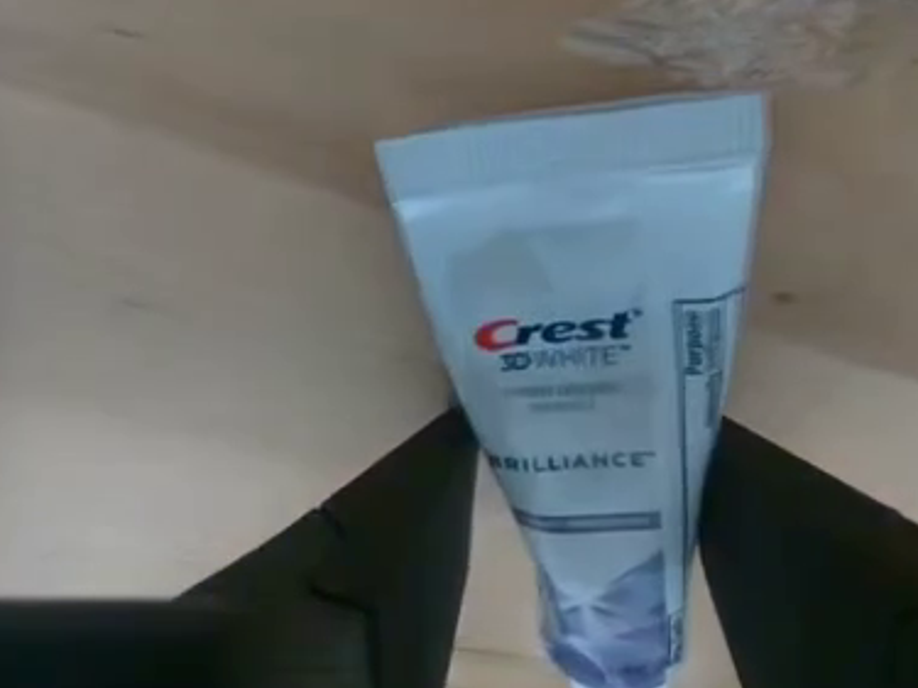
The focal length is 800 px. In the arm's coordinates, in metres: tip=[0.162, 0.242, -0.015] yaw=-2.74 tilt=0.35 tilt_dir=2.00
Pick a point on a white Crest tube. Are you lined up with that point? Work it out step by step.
White Crest tube: pixel (571, 390)
Spot straight below the gripper: (597, 444)
Error right in the picture ≈ -0.007 m
Error up in the picture ≈ 0.026 m
Picture right, in the arm's axes = (cos(yaw), sin(yaw)) = (cos(-2.74), sin(-2.74)) = (-0.920, -0.391)
Picture up, in the arm's axes = (-sin(yaw), cos(yaw)) = (0.391, -0.920)
Move = error right × picture right + error up × picture up = -0.007 × (-0.920, -0.391) + 0.026 × (0.391, -0.920) = (0.017, -0.021) m
Goal = tip + move = (0.162, 0.242) + (0.017, -0.021) = (0.179, 0.221) m
Distance to move = √(0.017² + (-0.021)²) = 0.027 m
Lined up (within 0.02 m)? 0.027 ≥ 0.02, so no
